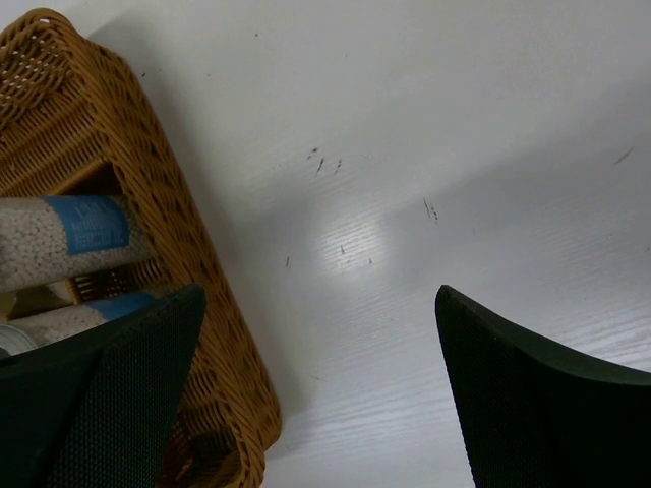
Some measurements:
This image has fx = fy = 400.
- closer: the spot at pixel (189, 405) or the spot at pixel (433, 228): The spot at pixel (433, 228).
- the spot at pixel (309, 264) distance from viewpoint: 312 mm.
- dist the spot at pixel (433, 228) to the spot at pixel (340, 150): 88 mm.
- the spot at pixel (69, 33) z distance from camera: 284 mm.
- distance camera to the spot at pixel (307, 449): 332 mm.
